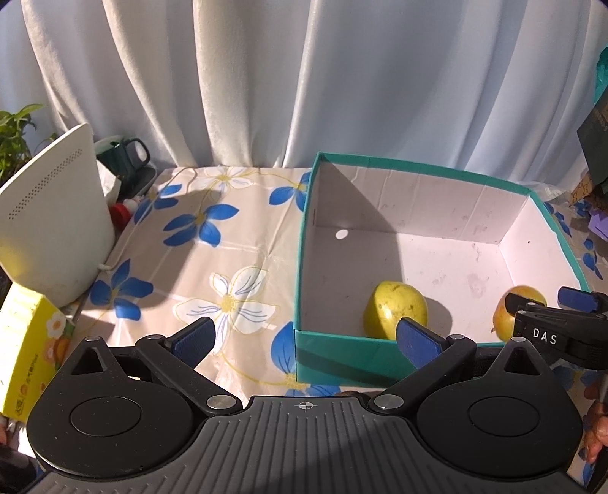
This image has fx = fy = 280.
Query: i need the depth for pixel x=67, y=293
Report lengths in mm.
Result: 265 mm
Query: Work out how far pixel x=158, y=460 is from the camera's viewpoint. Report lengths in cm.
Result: 3.8 cm
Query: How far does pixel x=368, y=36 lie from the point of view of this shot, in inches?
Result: 11.6 in
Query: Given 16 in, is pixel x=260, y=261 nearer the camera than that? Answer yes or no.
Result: yes
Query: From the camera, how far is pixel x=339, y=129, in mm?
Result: 410 mm
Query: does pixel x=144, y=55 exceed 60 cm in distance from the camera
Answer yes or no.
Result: no
